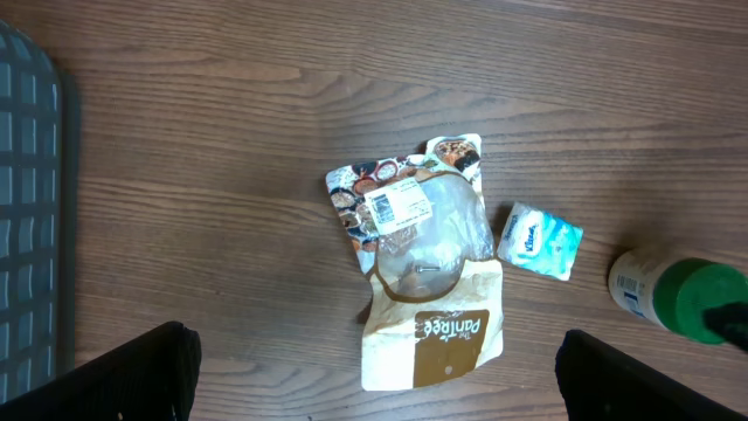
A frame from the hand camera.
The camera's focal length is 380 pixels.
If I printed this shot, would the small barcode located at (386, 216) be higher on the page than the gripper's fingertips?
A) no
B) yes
B

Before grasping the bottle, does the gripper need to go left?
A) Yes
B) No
B

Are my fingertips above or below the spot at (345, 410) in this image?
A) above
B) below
A

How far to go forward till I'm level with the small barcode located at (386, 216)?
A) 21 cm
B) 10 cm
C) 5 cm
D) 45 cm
A

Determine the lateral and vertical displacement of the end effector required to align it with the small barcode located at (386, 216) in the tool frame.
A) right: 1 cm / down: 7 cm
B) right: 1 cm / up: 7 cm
A

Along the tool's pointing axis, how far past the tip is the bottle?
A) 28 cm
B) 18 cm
B

